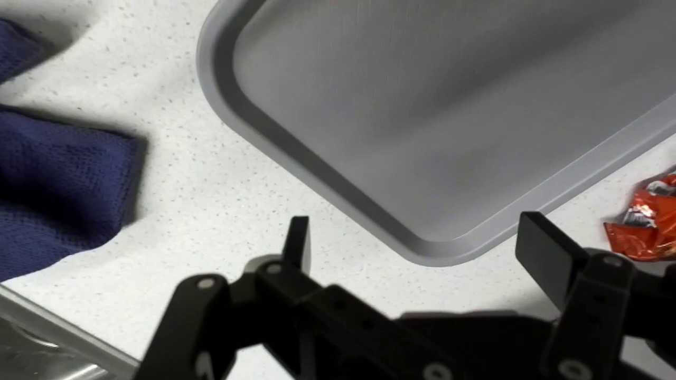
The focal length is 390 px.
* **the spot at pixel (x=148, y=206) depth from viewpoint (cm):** 33
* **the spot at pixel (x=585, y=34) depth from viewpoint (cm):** 27
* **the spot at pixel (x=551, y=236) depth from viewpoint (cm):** 13
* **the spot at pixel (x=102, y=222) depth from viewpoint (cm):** 31
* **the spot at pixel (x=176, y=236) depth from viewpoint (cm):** 35
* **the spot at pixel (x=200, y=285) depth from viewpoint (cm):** 11
